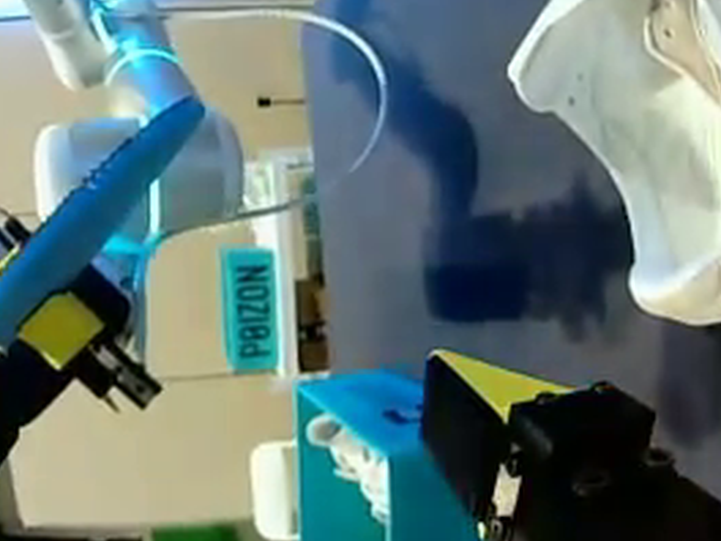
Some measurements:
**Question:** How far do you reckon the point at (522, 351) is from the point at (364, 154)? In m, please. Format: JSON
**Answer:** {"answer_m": 0.453}

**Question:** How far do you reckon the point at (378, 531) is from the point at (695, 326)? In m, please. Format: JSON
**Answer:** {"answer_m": 0.659}

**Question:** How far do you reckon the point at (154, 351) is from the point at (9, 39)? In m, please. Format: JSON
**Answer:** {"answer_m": 1.471}

